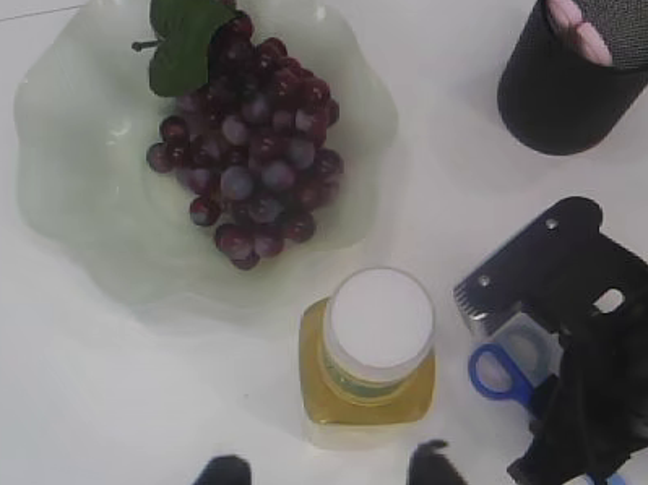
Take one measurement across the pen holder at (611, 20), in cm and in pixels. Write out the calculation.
Real size ≈ 7.8 cm
Edges: (536, 2), (641, 92)
Size in the image = √((641 − 536)² + (92 − 2)²) = 138 px
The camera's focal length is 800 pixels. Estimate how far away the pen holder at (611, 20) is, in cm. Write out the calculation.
Distance from the camera = focal length × real size ÷ size in the image = 800 × 7.8 ÷ 138 = 45.2 cm
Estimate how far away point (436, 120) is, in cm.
52.8
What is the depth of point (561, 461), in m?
0.401
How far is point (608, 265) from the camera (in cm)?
34.6
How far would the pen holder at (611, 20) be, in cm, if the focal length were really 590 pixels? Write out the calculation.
Distance from the camera = focal length × real size ÷ size in the image = 590 × 7.8 ÷ 138 = 33.3 cm
